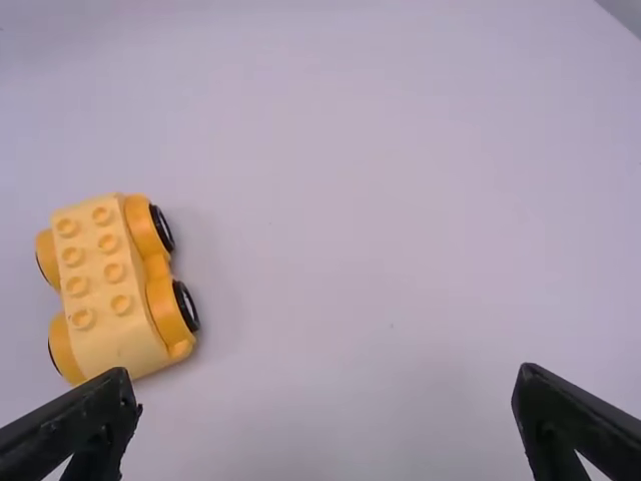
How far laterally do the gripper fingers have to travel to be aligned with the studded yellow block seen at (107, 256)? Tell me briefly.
Something like 0.098 meters left.
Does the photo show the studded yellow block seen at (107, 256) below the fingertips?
No.
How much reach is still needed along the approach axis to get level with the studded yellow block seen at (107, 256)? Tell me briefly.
Approximately 0.086 meters.
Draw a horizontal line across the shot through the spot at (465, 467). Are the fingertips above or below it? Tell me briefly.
The fingertips appear above the spot at (465, 467) in the shot.
